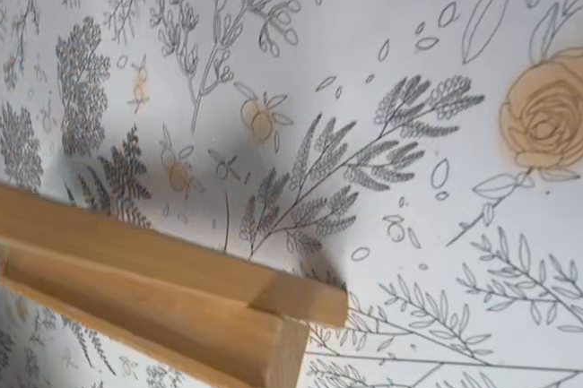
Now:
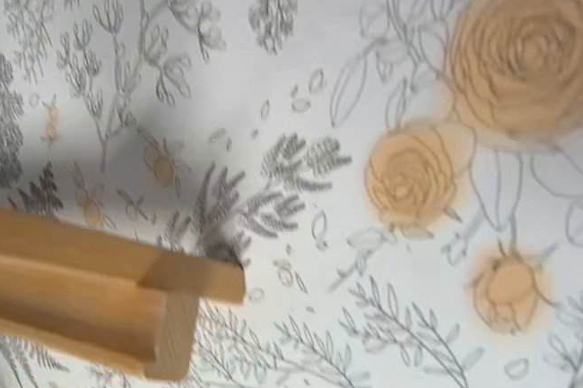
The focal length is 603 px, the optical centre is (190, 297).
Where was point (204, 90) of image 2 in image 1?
[315, 35]
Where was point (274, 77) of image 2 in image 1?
[398, 14]
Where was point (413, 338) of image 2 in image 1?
[546, 293]
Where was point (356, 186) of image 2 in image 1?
[488, 127]
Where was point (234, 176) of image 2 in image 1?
[343, 126]
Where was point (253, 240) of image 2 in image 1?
[360, 194]
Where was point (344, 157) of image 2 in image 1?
[476, 96]
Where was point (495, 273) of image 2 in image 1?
out of view
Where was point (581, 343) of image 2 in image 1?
out of view
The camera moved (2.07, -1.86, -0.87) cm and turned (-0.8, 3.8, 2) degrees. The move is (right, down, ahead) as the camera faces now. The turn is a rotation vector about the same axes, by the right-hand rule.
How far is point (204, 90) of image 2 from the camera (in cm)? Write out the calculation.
In image 1: (315, 35)
Lens distortion: small, but non-square pixels can throw off triangulation
Estimated depth ~ 21.9 cm
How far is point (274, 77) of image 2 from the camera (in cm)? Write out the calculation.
In image 1: (398, 14)
Lens distortion: small, but non-square pixels can throw off triangulation
Estimated depth ~ 19.7 cm
